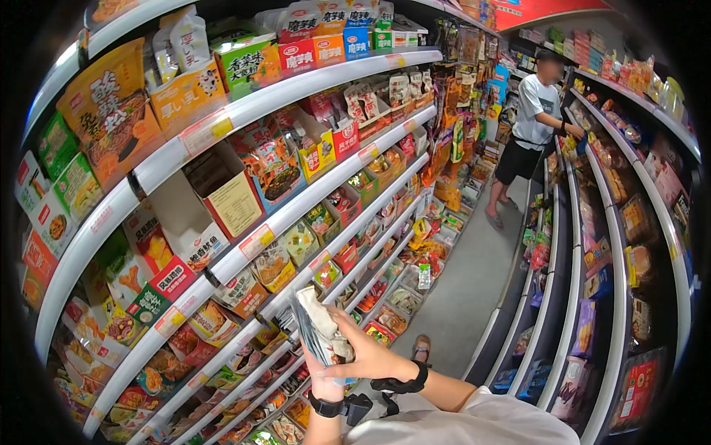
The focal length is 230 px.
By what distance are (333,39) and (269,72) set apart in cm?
14.3

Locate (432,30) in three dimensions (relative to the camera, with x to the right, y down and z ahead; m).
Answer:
(0.257, -0.686, 0.563)

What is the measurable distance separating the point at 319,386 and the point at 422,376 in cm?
16.3

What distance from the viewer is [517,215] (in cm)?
184.4

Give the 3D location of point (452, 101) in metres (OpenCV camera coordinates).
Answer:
(0.430, -0.574, 0.901)

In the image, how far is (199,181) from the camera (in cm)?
37.7

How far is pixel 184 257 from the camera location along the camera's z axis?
0.283 m

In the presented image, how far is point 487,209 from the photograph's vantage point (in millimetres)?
1841

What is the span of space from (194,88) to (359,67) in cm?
31.9

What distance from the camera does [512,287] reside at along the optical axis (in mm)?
1329

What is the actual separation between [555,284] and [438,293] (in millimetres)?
804

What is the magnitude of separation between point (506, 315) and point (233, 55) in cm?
180.2

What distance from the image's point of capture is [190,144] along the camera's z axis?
21.0 cm

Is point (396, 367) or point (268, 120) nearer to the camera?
point (396, 367)

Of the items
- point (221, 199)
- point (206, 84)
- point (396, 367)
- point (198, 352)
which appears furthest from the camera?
point (198, 352)

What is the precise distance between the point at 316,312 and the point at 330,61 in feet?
1.366

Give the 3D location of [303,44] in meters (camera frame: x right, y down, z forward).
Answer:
(-0.092, -0.287, 0.274)

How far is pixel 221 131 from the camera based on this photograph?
0.238 m

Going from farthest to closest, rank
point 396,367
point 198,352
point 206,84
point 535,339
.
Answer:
point 535,339 → point 198,352 → point 396,367 → point 206,84

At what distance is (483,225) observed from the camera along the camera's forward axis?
1757 mm

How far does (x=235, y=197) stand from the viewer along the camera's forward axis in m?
0.333

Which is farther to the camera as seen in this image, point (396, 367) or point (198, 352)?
point (198, 352)

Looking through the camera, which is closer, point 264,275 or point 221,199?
point 221,199
